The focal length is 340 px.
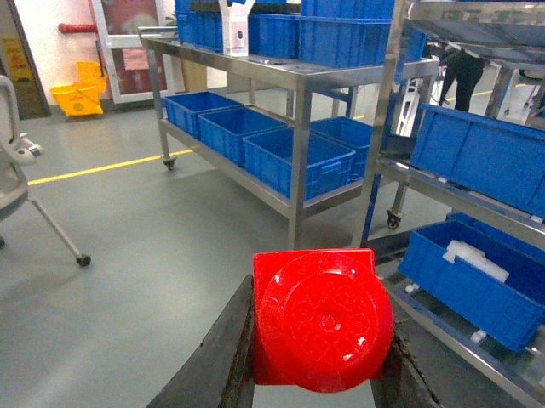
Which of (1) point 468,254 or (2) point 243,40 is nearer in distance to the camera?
(1) point 468,254

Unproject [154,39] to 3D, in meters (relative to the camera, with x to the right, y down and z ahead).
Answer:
(-0.725, -1.047, 2.046)

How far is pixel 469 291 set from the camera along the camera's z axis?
1.033 m

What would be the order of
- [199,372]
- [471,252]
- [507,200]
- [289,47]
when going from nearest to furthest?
[199,372] < [507,200] < [471,252] < [289,47]

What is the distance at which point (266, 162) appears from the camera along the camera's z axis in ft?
4.836

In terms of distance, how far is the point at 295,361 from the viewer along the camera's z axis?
2.66 inches

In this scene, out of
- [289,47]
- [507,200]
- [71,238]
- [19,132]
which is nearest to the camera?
[507,200]

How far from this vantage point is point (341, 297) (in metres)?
0.072

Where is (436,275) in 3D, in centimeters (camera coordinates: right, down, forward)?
(52.6, 20.6, 111.2)

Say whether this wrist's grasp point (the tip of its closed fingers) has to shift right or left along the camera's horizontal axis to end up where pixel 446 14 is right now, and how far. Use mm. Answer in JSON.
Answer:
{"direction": "right", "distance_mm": 385}

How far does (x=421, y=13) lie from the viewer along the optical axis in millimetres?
817

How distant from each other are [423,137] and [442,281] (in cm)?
47.4

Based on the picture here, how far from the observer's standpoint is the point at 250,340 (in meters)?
0.075

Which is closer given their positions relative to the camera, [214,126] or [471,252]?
[471,252]

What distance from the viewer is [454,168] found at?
35.77 inches

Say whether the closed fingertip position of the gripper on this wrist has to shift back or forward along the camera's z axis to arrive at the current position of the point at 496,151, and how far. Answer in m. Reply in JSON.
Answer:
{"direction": "forward", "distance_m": 0.717}

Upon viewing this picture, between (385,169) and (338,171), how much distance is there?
0.434 meters

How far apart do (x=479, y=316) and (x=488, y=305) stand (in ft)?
0.166

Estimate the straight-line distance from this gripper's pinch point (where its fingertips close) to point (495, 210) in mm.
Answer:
859

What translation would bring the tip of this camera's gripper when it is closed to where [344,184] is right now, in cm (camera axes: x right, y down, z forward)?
(29.5, -15.2, 141.1)

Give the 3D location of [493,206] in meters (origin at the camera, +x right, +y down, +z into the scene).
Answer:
(0.525, -0.017, 0.816)

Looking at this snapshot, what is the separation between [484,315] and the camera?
39.73 inches

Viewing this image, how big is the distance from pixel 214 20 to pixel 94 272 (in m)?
1.320

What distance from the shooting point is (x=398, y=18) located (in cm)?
84.8

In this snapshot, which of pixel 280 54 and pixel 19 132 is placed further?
pixel 280 54

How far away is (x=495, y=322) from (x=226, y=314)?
3.802ft

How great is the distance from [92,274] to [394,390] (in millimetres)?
1740
